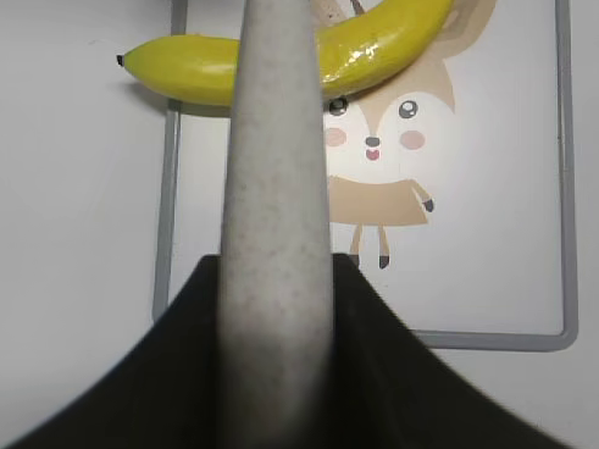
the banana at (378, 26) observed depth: 296 mm
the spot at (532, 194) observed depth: 325 mm
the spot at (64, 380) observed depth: 318 mm
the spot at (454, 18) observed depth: 328 mm
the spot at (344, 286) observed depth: 106 mm
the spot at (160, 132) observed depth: 326 mm
